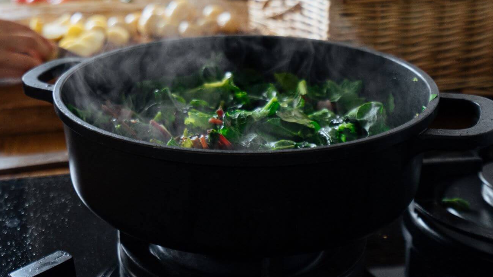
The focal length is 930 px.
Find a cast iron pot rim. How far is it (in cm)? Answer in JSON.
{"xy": [210, 153], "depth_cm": 64.4}
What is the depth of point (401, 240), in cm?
82.2
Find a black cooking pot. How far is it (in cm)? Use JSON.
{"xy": [255, 180], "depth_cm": 65.3}
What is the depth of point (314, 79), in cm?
89.2
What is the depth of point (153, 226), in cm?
69.1
